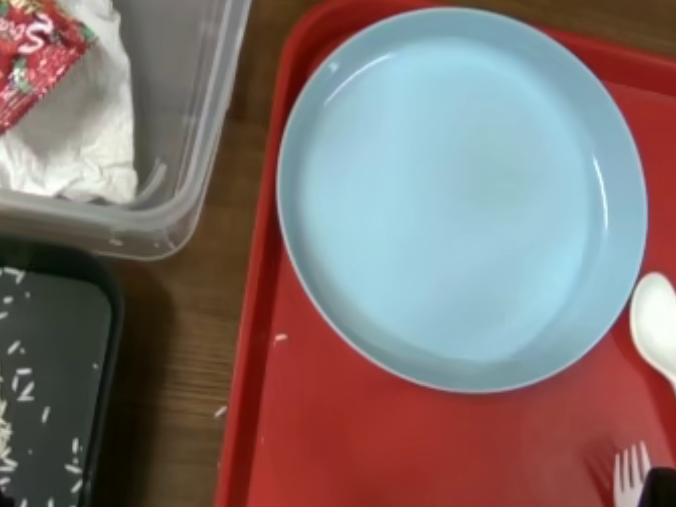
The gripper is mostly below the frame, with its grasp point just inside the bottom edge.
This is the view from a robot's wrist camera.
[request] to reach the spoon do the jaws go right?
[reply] Yes
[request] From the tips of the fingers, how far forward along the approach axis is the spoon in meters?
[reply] ~0.216 metres
